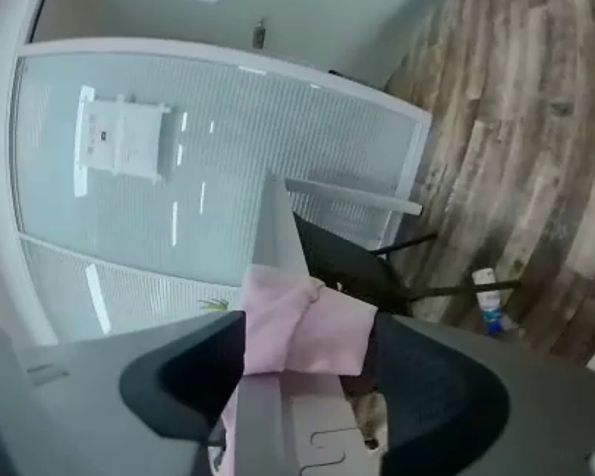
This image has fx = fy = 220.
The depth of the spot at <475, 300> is 24.0 inches.
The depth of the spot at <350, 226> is 45.2 inches.
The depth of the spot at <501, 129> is 20.9 inches.
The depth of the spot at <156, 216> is 39.1 inches.
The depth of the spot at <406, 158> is 39.4 inches.
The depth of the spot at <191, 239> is 41.9 inches.
